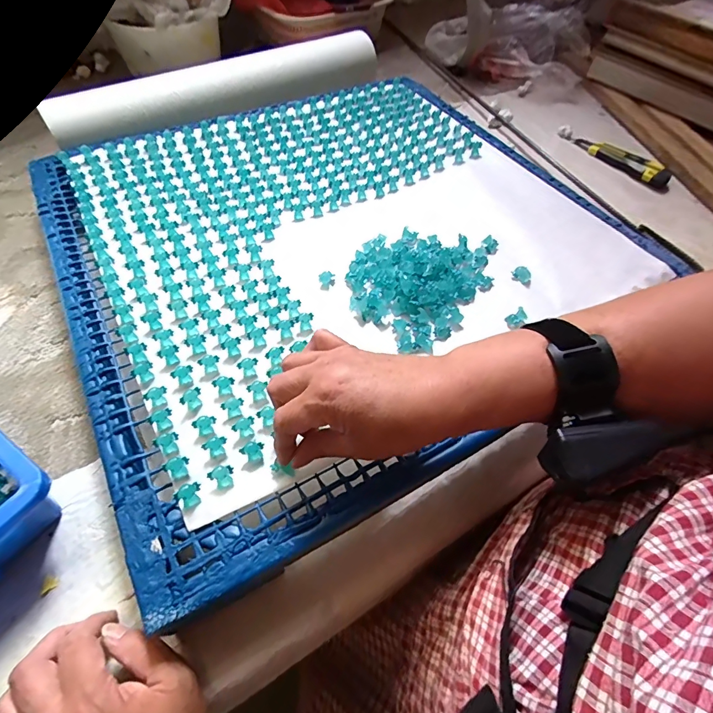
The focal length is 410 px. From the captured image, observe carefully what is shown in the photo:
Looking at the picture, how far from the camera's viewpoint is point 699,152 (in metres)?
0.707

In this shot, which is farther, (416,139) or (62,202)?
(416,139)

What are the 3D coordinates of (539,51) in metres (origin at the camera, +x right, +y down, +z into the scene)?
(0.397, -0.661, 0.889)

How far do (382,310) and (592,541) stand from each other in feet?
0.861

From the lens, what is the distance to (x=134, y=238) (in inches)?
18.13

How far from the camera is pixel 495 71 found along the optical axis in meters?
0.877

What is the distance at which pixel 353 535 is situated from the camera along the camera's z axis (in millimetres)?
346

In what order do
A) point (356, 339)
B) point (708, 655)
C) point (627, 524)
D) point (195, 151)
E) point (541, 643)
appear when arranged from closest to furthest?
1. point (708, 655)
2. point (541, 643)
3. point (627, 524)
4. point (356, 339)
5. point (195, 151)

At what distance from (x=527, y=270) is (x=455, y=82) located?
0.635 m

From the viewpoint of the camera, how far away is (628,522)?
0.827 ft

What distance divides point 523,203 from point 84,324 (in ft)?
1.752

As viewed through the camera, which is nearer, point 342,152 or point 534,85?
point 342,152

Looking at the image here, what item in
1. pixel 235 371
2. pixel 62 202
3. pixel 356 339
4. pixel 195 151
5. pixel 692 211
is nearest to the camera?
pixel 235 371

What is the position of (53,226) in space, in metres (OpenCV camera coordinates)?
(-0.353, -0.152, 0.479)

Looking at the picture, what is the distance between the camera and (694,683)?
5.36 inches

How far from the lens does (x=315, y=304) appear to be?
0.437 m

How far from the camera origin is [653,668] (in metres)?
0.151

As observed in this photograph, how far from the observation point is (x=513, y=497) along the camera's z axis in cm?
36.6

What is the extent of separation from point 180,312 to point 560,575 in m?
0.380

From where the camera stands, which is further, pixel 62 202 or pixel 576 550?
pixel 62 202

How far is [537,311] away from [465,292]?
75mm

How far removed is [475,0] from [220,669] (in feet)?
3.598

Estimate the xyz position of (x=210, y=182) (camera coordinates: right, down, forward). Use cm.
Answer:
(-19.0, -22.7, 53.4)
